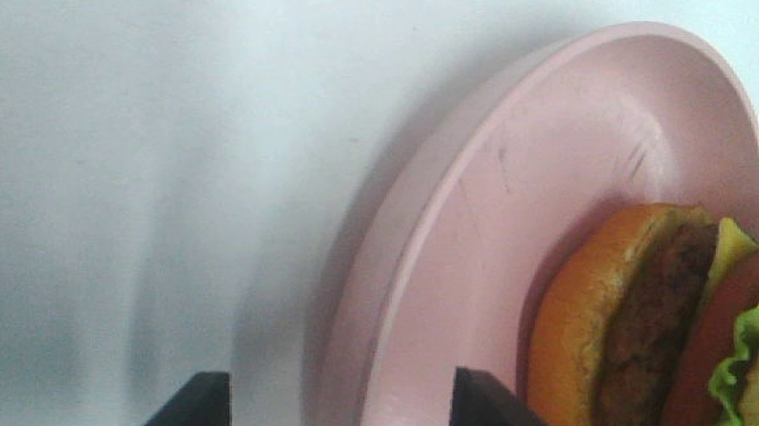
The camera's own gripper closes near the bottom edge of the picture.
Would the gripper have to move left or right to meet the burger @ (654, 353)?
right
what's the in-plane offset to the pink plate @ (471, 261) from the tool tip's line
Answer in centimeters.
right: 4.0 cm, up: 0.1 cm
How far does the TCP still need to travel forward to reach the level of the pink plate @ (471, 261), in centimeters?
7.4 cm
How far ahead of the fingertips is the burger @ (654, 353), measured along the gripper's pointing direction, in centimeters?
5.2 cm
